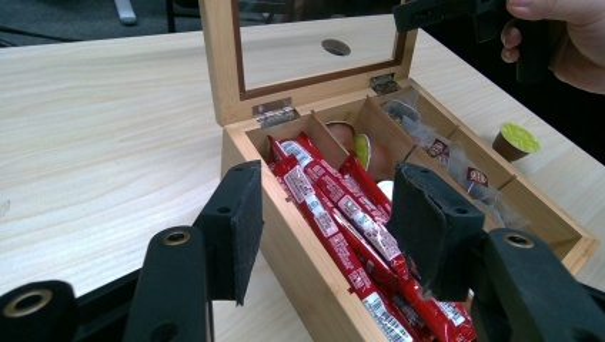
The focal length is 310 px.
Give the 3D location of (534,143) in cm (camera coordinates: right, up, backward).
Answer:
(30.2, 3.5, -39.6)

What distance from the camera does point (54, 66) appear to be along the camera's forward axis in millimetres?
339

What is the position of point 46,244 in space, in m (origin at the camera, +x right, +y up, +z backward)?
(-0.188, -0.055, -0.227)

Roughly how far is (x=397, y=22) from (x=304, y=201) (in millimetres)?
190

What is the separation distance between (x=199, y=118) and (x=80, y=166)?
0.393 feet

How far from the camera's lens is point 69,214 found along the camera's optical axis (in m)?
0.243

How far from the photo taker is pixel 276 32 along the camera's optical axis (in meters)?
0.244

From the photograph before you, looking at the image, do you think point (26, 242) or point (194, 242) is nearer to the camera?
point (194, 242)

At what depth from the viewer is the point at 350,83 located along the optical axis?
300 millimetres

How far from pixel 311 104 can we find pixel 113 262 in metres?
0.204

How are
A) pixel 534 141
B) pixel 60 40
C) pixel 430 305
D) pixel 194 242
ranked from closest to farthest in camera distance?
pixel 194 242 → pixel 430 305 → pixel 534 141 → pixel 60 40

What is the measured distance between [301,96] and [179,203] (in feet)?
0.469

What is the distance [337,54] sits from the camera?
290mm

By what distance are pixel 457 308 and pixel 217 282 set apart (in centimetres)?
17.1

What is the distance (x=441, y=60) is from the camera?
1.866ft

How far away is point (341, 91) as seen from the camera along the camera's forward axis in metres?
0.297

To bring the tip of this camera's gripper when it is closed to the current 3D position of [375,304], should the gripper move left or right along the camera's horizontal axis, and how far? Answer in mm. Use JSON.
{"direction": "right", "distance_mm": 35}

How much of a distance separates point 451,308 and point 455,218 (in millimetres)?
146

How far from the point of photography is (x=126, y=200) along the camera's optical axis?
10.30 inches

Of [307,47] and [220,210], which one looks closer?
[220,210]

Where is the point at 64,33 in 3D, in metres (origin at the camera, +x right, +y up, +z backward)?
(-1.026, 0.595, -1.331)

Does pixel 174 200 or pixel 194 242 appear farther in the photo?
pixel 174 200

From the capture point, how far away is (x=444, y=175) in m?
0.267

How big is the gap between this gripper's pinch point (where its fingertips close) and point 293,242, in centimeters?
9.9

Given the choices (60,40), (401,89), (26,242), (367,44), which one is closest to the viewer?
(26,242)

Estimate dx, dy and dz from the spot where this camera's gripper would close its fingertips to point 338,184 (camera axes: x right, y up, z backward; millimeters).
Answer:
(18, -4, -118)

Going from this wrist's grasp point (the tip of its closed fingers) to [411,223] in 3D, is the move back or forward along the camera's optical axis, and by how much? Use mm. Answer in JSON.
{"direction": "back", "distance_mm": 21}
